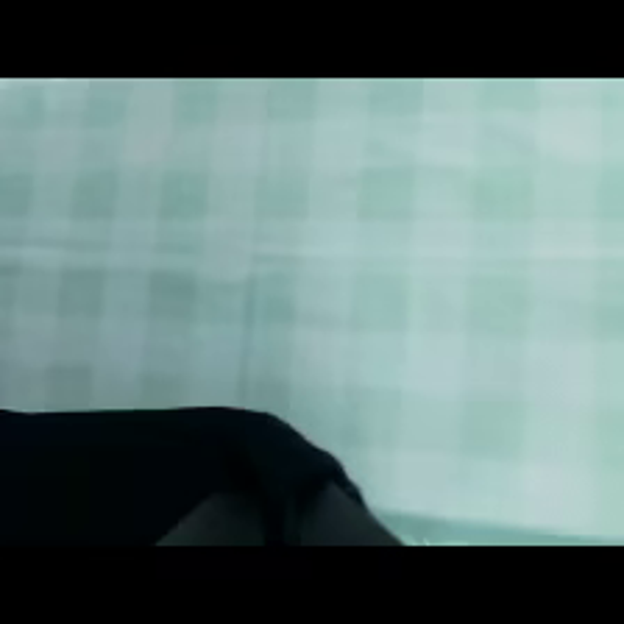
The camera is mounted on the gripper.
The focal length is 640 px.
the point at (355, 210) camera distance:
46.3 cm
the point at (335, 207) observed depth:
46.6 cm
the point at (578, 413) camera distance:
40.5 cm
